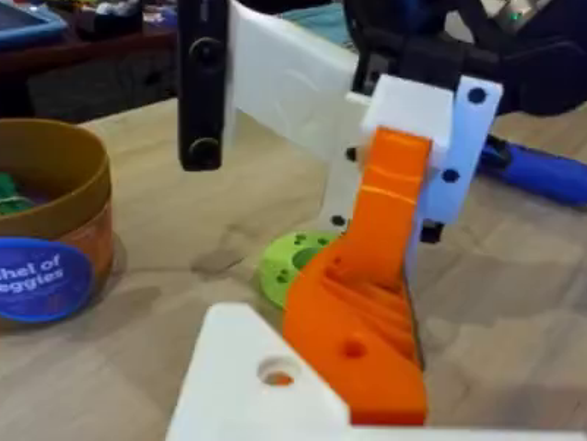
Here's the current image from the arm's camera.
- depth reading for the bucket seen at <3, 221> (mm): 308
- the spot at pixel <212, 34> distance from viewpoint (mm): 302
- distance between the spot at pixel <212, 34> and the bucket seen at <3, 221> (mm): 153
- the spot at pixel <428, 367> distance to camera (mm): 356
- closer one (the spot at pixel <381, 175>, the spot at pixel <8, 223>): spot at pixel <381, 175>
